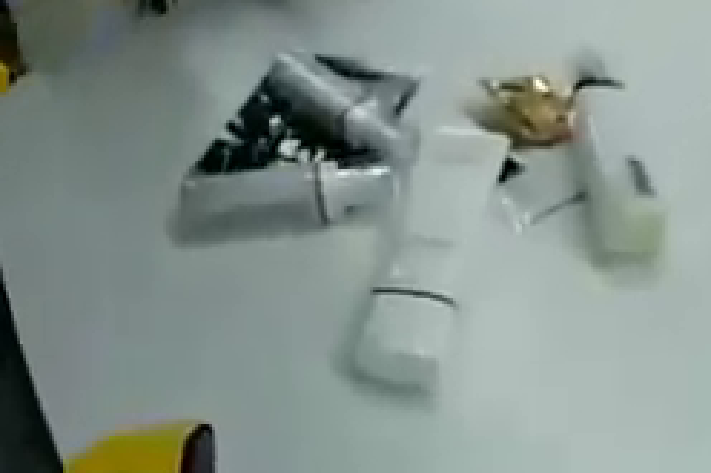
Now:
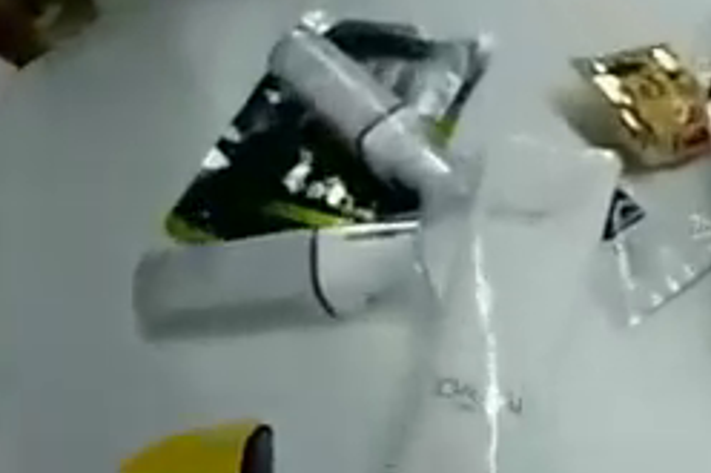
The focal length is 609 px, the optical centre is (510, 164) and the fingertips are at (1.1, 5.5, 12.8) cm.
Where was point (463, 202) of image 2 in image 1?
[408, 158]
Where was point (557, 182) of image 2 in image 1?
[469, 149]
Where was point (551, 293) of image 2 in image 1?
[469, 204]
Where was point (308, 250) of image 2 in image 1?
[313, 171]
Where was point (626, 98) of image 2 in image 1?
[514, 104]
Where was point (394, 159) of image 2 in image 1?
[364, 129]
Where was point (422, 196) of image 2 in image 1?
[382, 153]
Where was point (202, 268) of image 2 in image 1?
[231, 187]
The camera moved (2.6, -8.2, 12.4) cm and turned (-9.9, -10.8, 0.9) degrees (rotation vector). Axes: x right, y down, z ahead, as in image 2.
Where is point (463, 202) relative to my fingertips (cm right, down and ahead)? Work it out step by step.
Same point in image 1: (408, 158)
Lens distortion: small
Corrected for the turn = (408, 158) rotated by (9.9, 10.8, -0.9) degrees = (522, 53)
Disparity in y = 53 - 202 = -149 px
Pixels from centre = 53 - 164 = -111 px
Depth = (focal length * move down - pixels from centre * move ahead) / disparity = (609 * (-8.2) - (-111) * 12.4) / (-149) = (-4993.8 - (-1376.4)) / (-149) = -3617.4 / (-149) = 24.3 cm
Right of the camera = (x - centre x) * depth / focal length = (463 - 510) * 24.3 / 609 = -1.9 cm
Down from the camera = (y - centre y) * depth / focal length = (202 - 164) * 24.3 / 609 = 1.5 cm
Offset = (right, down, depth) - fingertips = (-1.9, 1.5, 24.3) - (1.1, 5.5, 12.8) = (-3.0, -4.0, 11.5) cm
Between the fingers? no
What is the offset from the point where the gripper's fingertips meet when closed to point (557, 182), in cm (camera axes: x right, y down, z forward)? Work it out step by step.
Same point in image 1: (469, 149)
Lens distortion: small
Corrected for the turn = (469, 149) rotated by (9.9, 10.8, -0.9) degrees = (584, 41)
Disparity in y = 41 - 182 = -141 px
Pixels from centre = 41 - 164 = -123 px
Depth = (focal length * move down - pixels from centre * move ahead) / disparity = (609 * (-8.2) - (-123) * 12.4) / (-141) = (-4993.8 - (-1525.2)) / (-141) = -3468.6 / (-141) = 24.6 cm
Right of the camera = (x - centre x) * depth / focal length = (557 - 510) * 24.6 / 609 = 1.9 cm
Down from the camera = (y - centre y) * depth / focal length = (182 - 164) * 24.6 / 609 = 0.7 cm
Offset = (right, down, depth) - fingertips = (1.9, 0.7, 24.6) - (1.1, 5.5, 12.8) = (0.8, -4.8, 11.8) cm
Between the fingers? no
